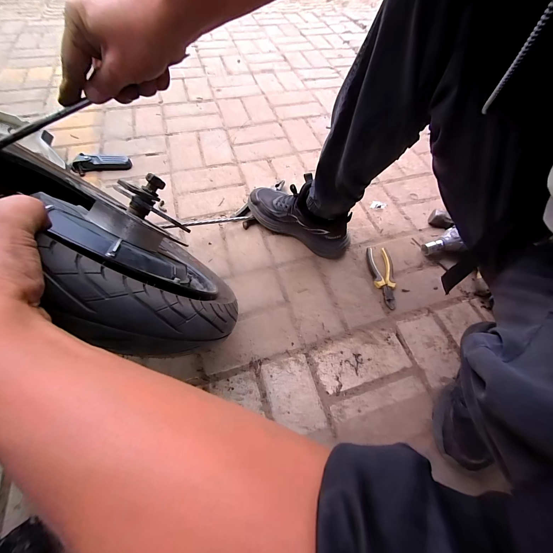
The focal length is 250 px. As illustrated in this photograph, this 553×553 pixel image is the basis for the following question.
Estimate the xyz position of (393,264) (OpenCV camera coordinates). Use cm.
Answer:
(27.6, -2.7, 58.2)

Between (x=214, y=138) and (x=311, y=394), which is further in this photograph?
(x=214, y=138)

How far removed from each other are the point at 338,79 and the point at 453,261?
99.9cm

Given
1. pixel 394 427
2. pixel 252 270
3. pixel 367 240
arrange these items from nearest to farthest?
pixel 394 427, pixel 252 270, pixel 367 240

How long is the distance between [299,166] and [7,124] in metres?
0.901

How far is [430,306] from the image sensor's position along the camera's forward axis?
0.530m

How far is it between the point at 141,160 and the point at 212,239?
393 millimetres

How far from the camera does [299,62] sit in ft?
3.690

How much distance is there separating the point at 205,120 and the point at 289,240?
614mm

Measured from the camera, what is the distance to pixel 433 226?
64.7 centimetres

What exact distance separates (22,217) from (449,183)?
446mm

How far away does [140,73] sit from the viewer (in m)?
0.239

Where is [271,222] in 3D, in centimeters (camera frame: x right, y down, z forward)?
(-1.3, -13.3, 60.6)

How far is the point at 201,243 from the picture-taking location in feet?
1.956

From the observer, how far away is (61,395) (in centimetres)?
9.8

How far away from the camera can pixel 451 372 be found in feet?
1.506

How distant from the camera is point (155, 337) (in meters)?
0.219

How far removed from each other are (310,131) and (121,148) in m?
0.619

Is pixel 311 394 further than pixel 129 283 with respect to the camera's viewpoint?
Yes

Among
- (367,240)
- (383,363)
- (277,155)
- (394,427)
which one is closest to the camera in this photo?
(394,427)

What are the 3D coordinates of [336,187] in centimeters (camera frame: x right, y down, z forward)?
(10.4, -15.4, 42.9)

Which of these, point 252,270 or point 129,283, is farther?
point 252,270

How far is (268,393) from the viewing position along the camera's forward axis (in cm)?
43.2
